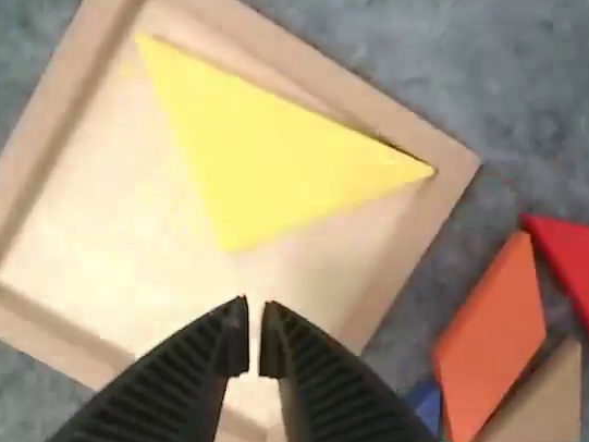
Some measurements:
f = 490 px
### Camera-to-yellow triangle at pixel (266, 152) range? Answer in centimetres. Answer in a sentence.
Looking through the camera, the yellow triangle at pixel (266, 152) is about 15.2 centimetres away.

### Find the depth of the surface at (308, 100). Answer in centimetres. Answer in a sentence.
The surface at (308, 100) lies at roughly 15.3 centimetres from the camera.

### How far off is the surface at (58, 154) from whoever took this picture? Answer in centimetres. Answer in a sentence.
Looking through the camera, the surface at (58, 154) is about 15.4 centimetres away.

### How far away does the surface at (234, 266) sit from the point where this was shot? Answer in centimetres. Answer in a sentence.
Looking through the camera, the surface at (234, 266) is about 15.6 centimetres away.

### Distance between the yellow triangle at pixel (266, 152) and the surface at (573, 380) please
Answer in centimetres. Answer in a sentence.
Between the yellow triangle at pixel (266, 152) and the surface at (573, 380), the distance is 12.5 centimetres.

